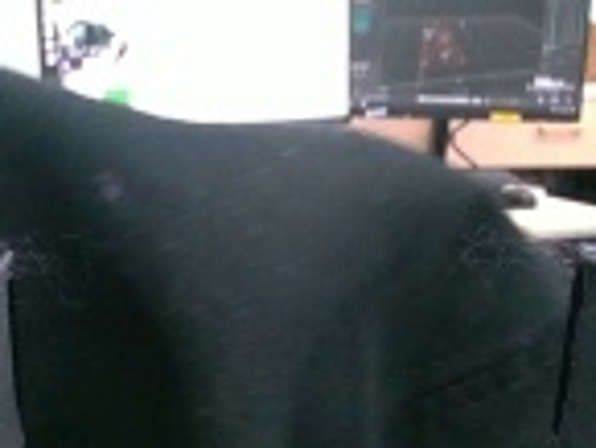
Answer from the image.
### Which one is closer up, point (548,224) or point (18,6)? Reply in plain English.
Out of point (548,224) and point (18,6), closest to the camera is point (548,224).

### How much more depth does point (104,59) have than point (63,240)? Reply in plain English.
With point (63,240) set to zero depth, point (104,59) sits at 1.7 m.

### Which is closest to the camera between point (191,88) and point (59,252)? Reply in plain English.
When point (191,88) and point (59,252) are compared by distance to the camera, the closer is point (59,252).

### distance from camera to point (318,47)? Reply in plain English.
From where the picture was taken, point (318,47) is about 1.9 m away.

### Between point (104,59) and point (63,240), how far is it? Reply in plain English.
The direct distance between point (63,240) and point (104,59) works out to 1.8 m.

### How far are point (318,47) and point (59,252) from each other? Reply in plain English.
Taking depth into account, point (318,47) and point (59,252) are 1.8 m apart.

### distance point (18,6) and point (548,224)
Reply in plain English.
The distance separating point (18,6) and point (548,224) is roughly 1.9 m.

